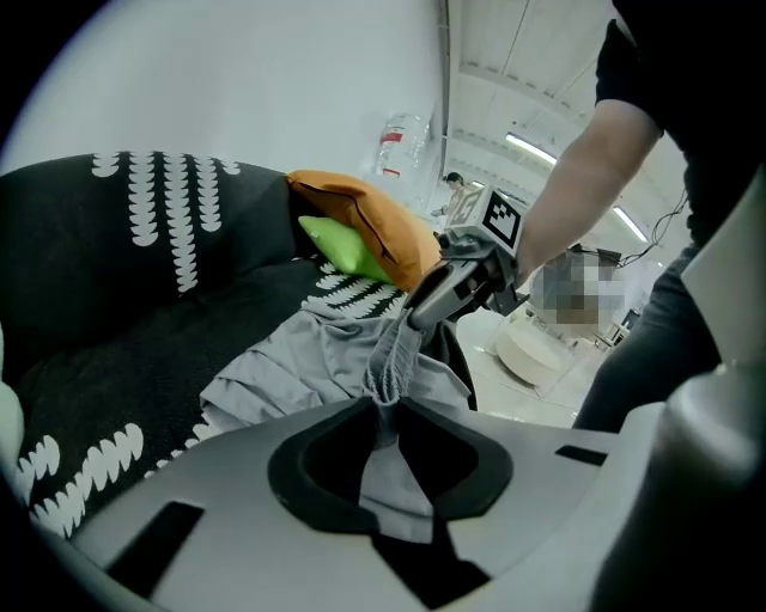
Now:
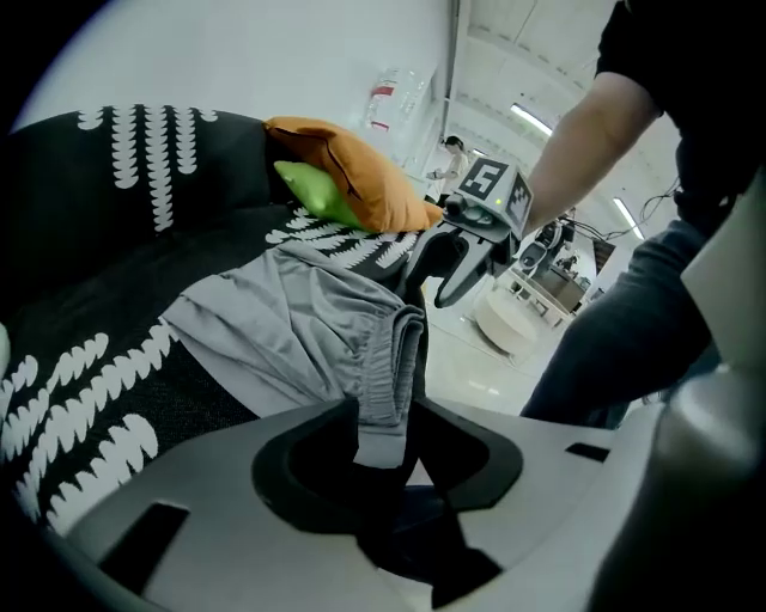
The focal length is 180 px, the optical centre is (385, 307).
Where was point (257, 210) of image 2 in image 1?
[284, 268]
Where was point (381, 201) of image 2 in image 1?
[416, 264]
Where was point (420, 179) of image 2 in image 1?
[428, 218]
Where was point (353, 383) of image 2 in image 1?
hidden
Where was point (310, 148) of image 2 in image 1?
[336, 205]
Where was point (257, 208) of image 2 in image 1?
[284, 265]
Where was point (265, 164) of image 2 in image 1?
[289, 219]
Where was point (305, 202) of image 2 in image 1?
[333, 259]
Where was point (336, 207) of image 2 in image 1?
[365, 264]
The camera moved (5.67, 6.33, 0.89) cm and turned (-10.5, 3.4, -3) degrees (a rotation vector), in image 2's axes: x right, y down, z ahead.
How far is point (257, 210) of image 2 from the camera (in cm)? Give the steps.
Match in image 1: (284, 268)
Lens distortion: too large to triangulate
Depth by eye ≈ 39.5 cm
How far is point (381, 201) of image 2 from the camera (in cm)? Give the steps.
Match in image 1: (416, 264)
Lens distortion: too large to triangulate
Depth by eye ≈ 33.5 cm
